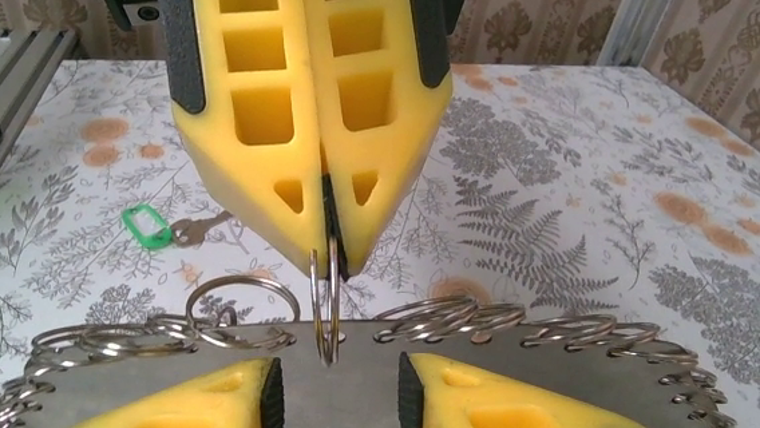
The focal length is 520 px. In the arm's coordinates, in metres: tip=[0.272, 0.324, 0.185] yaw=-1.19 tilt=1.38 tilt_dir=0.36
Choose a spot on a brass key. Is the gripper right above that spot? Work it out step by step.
Brass key: pixel (187, 232)
Where the gripper would land: below the image
Error right in the image ≈ -0.084 m
Error up in the image ≈ 0.220 m
Image right, in the arm's axes = (cos(yaw), sin(yaw)) = (cos(-1.19), sin(-1.19)) = (0.372, -0.928)
Image up, in the arm's axes = (-sin(yaw), cos(yaw)) = (0.928, 0.372)
Move = error right · image right + error up · image up = -0.084 · (0.372, -0.928) + 0.220 · (0.928, 0.372) = (0.173, 0.160) m
Target = tip + move = (0.272, 0.324) + (0.173, 0.160) = (0.445, 0.484) m
Distance to move = √(0.173² + 0.160²) = 0.236 m
Lined up (within 0.02 m)? 0.236 ≥ 0.02, so no
